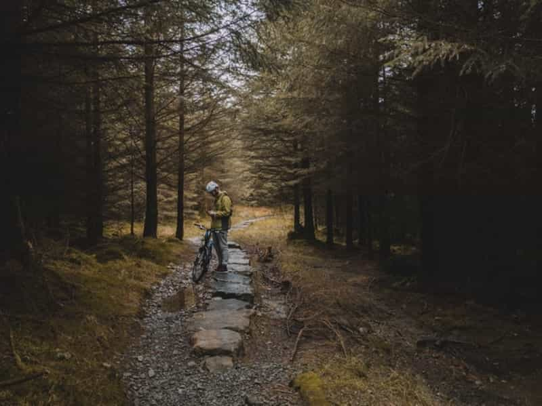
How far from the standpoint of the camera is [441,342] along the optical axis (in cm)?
583

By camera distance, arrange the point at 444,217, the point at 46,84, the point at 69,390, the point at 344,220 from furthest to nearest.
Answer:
the point at 344,220
the point at 444,217
the point at 46,84
the point at 69,390

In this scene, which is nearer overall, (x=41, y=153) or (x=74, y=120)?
(x=41, y=153)

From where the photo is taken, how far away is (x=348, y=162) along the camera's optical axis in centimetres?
1211

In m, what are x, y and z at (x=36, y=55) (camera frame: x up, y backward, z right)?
(1.94, -4.48, -3.10)

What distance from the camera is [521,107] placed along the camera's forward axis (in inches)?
281

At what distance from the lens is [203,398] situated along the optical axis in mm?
3603

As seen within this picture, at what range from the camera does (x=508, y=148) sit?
7.13 metres

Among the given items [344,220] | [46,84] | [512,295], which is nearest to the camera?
[46,84]

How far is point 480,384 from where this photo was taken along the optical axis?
471cm

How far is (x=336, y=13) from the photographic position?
7.10 metres

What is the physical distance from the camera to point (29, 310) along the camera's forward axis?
432 centimetres

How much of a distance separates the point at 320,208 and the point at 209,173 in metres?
8.86

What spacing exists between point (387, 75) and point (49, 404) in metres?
9.55

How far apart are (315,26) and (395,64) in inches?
115

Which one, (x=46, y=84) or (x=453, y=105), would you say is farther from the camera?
(x=453, y=105)

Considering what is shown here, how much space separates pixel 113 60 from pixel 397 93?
26.5ft

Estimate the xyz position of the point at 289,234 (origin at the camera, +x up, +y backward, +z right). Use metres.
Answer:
(-1.76, -18.74, 1.05)

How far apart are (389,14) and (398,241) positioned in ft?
41.3

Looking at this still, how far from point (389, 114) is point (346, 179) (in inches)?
131

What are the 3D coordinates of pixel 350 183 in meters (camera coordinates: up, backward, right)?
(0.67, -11.66, 2.73)

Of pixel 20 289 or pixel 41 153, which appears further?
pixel 41 153

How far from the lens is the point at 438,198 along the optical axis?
886 cm
